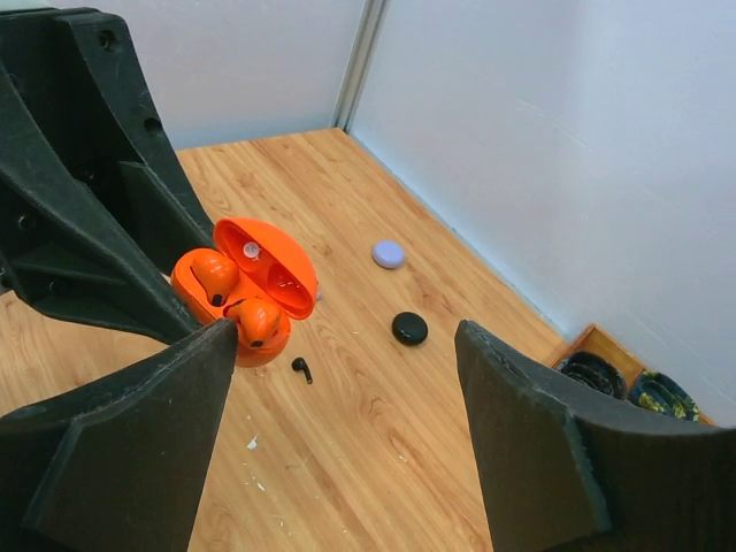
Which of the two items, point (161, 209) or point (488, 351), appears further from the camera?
point (161, 209)

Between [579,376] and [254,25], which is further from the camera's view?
[254,25]

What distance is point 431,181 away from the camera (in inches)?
32.81

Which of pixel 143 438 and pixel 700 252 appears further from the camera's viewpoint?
pixel 700 252

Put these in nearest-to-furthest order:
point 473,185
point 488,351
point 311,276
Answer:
point 488,351
point 311,276
point 473,185

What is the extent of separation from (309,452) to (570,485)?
0.42 m

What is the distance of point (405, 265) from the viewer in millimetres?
697

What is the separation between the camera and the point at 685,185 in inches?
21.44

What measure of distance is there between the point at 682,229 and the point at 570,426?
2.035 feet

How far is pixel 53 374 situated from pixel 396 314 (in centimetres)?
39.8

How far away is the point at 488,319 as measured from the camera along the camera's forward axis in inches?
26.41

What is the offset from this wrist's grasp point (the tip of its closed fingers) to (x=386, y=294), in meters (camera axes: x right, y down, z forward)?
(0.038, 0.012, 0.492)

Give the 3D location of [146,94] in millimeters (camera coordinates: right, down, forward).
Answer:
(-85, -70, 173)

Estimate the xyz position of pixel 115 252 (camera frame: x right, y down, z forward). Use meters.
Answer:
(-0.086, -0.007, 0.153)

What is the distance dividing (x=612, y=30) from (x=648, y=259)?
0.976 ft

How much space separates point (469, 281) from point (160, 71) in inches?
22.21

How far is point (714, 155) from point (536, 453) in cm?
59.6

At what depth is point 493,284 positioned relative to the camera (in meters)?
0.73

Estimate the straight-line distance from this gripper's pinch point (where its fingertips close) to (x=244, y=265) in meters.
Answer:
0.05

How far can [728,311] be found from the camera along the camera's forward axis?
0.55 meters

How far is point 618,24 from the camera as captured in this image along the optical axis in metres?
0.54

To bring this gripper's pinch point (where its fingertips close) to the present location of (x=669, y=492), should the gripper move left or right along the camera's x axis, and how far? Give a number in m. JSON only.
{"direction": "right", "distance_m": 0.042}

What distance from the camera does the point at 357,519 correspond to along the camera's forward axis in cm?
42.5

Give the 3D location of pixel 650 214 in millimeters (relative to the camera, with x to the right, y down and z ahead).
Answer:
(375, -77, 582)

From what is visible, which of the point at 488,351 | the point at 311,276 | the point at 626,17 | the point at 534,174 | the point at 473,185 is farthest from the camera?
the point at 473,185

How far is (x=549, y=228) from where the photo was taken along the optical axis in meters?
0.69

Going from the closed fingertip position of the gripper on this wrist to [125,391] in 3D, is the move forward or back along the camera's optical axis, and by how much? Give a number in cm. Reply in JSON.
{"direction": "back", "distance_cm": 6.2}
